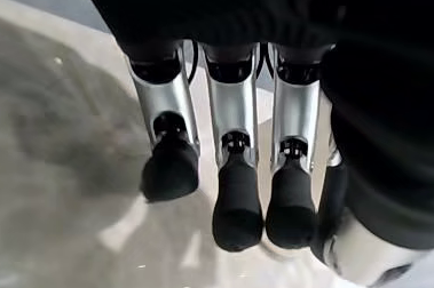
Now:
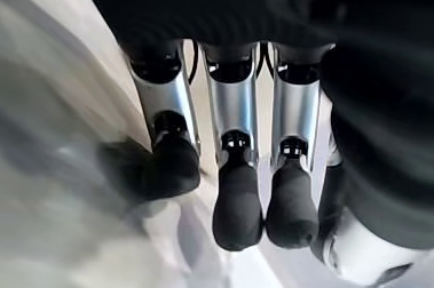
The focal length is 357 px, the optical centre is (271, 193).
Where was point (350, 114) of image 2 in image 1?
on the gripper
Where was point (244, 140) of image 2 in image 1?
on the gripper
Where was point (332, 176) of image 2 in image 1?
on the gripper
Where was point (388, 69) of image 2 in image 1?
on the gripper
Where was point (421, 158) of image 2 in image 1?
on the gripper
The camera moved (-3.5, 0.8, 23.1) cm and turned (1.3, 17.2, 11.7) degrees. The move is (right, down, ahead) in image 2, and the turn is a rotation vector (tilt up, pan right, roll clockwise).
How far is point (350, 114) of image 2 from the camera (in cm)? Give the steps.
Same point in image 1: it moves with the camera, so can't triangulate
Depth ≈ 7.0 cm
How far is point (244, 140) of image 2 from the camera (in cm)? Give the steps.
Same point in image 1: it moves with the camera, so can't triangulate
Depth ≈ 14.2 cm
